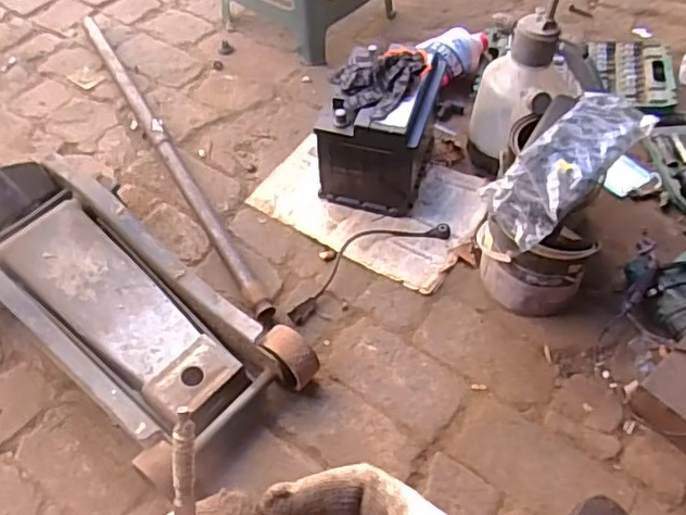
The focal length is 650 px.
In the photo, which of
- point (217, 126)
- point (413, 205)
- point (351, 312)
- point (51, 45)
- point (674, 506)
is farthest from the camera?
point (51, 45)

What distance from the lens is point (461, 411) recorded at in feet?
2.951

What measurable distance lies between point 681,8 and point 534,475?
3.665 ft

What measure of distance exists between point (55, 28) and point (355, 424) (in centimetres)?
113.5

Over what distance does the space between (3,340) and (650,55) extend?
1253 mm

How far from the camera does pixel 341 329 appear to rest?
981 mm

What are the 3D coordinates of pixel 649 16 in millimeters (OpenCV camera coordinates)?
(669, -525, 1414)

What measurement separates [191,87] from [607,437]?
98.5 cm

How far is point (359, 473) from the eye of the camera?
296mm

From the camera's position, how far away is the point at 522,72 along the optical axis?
3.372 ft

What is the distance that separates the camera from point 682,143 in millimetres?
1151

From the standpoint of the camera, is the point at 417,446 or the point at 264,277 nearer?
the point at 417,446

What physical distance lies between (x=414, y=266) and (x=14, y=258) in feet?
1.933

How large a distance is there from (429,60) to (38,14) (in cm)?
97.1

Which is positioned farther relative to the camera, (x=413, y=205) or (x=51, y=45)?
(x=51, y=45)

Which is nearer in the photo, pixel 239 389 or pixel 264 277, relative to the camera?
pixel 239 389

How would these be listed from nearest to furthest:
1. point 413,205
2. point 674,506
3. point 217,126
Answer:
point 674,506 → point 413,205 → point 217,126

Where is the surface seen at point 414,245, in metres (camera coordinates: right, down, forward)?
(0.118, -0.021, 1.076)

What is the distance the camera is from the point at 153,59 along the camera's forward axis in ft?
4.479

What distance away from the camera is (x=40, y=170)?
98.9 centimetres

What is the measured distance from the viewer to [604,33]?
1.389 meters

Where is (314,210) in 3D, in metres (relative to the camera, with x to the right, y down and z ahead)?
(-0.049, -0.081, 1.113)

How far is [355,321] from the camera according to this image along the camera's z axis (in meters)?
0.990
